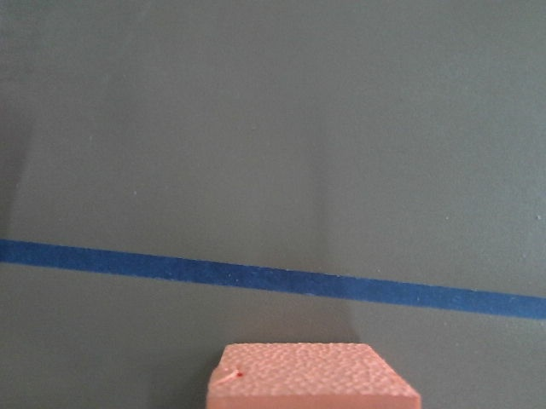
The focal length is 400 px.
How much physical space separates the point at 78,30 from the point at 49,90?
3.1cm

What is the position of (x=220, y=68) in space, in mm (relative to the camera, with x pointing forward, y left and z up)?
(183, 24, 64)

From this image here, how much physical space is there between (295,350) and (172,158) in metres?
0.097

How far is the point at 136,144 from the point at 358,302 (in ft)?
0.394

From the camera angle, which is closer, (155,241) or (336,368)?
(336,368)

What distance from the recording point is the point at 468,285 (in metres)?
0.177

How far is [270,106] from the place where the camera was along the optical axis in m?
0.182

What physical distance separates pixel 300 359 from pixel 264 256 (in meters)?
0.046

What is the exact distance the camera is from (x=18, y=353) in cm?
16.2

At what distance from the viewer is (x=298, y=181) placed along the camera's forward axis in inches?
7.01

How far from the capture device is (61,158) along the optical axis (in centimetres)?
17.4

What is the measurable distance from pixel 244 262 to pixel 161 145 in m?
0.064

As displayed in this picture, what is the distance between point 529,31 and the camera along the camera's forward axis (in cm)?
19.4

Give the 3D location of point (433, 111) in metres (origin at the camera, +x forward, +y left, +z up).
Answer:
(0.186, -0.075, 0.045)

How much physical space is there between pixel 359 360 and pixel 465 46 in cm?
15.4

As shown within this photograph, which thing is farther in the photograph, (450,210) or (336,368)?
(450,210)

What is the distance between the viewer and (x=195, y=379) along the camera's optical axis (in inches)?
6.50

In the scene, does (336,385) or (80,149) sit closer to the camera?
(336,385)

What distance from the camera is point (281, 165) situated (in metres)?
0.179

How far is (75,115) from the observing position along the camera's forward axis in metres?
0.176

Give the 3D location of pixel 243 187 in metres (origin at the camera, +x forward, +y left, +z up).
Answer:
(0.176, 0.013, 0.008)
